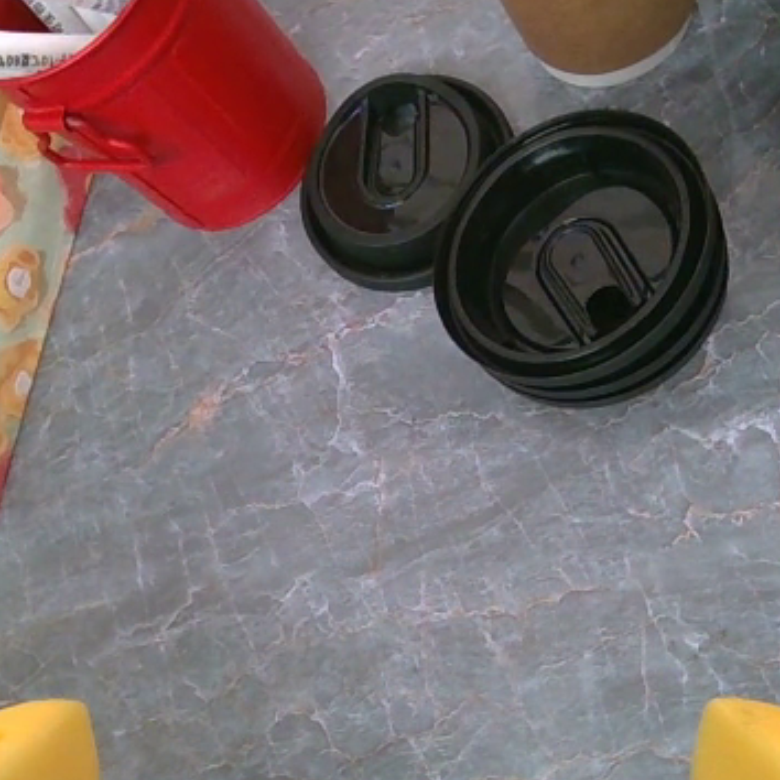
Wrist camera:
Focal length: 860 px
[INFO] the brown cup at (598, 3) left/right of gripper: Right.
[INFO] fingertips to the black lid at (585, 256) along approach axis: 0.202 m.
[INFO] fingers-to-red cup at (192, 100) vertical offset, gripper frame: 0.040 m up.
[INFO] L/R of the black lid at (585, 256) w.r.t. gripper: Right.
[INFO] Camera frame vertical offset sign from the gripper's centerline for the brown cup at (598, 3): Up.
